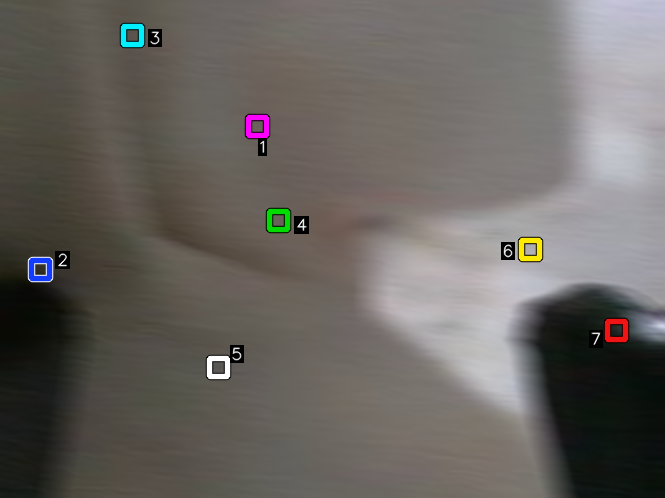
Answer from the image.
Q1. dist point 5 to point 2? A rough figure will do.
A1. 0.03 meters

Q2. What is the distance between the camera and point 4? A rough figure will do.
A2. 0.10 meters

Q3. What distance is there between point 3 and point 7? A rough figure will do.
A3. 0.06 meters

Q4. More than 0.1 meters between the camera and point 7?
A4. no

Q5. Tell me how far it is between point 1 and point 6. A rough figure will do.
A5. 0.77 meters

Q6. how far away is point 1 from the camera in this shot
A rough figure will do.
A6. 0.10 meters

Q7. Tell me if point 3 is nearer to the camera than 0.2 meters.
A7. yes

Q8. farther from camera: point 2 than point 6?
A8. no

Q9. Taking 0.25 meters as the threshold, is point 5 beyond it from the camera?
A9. no

